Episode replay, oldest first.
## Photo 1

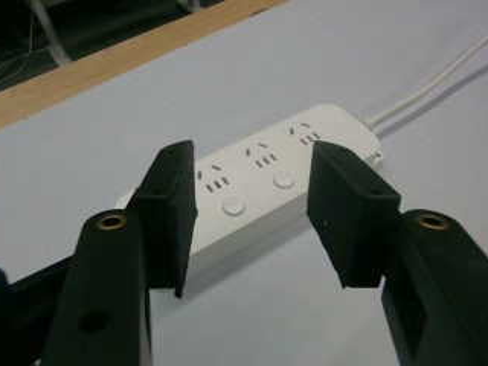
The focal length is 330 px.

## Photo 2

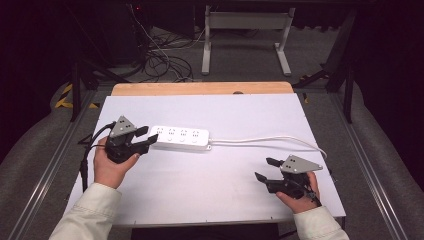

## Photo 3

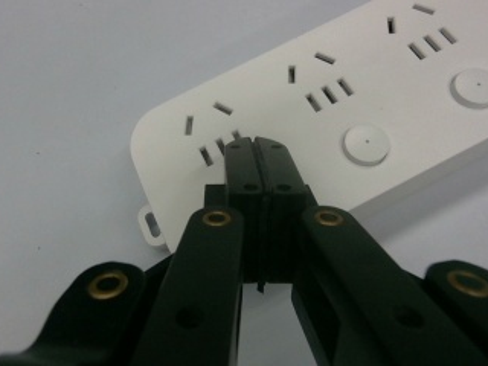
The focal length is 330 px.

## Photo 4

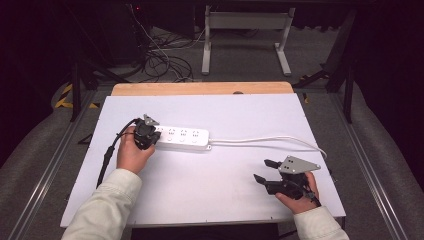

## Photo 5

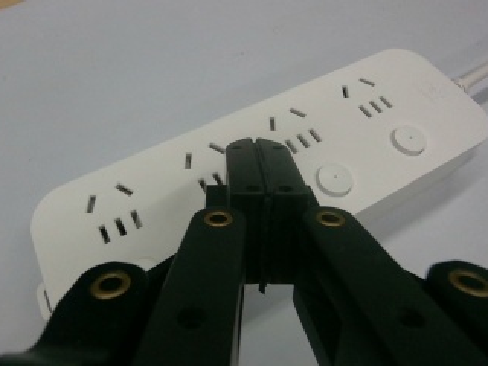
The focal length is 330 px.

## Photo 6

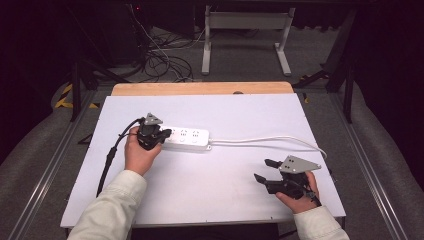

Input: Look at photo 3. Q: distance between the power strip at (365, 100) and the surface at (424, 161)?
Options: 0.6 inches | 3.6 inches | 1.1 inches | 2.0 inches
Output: 1.1 inches
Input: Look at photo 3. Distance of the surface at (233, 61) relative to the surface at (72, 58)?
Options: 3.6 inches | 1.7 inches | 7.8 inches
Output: 3.6 inches
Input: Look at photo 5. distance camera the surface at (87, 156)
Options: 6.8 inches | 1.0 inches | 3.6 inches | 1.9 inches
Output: 6.8 inches
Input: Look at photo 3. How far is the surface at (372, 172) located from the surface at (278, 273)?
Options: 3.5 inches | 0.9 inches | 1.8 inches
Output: 1.8 inches
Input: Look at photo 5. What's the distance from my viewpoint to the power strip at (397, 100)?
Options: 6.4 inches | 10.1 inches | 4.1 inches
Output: 6.4 inches
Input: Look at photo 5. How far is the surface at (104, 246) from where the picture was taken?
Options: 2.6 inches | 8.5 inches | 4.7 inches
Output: 4.7 inches
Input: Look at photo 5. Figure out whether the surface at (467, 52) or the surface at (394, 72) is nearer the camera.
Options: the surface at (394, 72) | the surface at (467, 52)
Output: the surface at (394, 72)
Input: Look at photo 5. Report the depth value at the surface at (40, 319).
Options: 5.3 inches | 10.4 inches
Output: 5.3 inches
